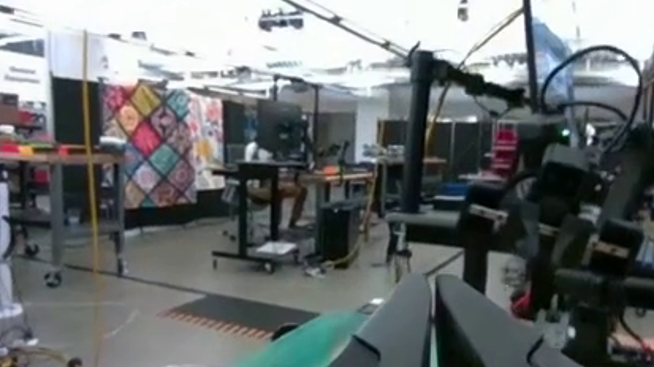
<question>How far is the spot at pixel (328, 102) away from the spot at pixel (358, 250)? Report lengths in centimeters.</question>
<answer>182.8</answer>
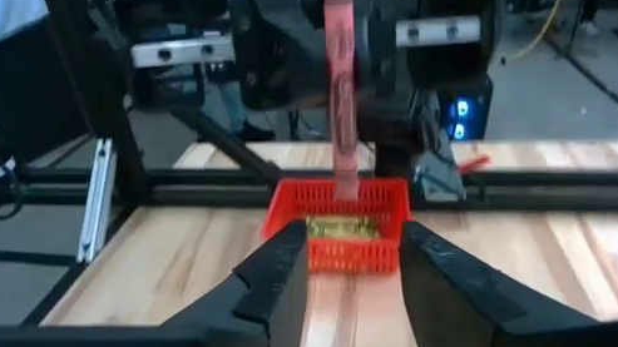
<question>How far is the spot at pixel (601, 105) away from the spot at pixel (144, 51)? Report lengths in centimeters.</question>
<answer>313.5</answer>
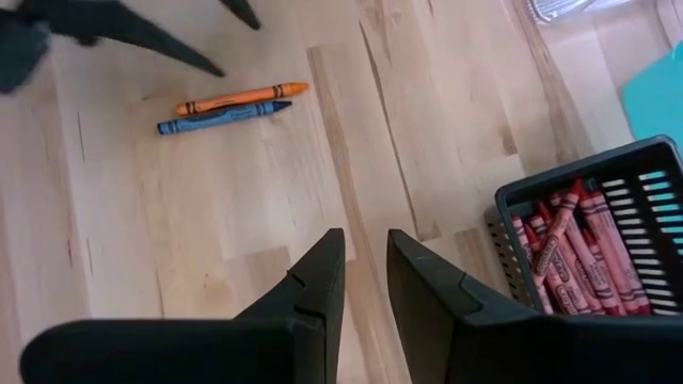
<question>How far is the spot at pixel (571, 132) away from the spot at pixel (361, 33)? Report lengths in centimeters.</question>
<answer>17.0</answer>
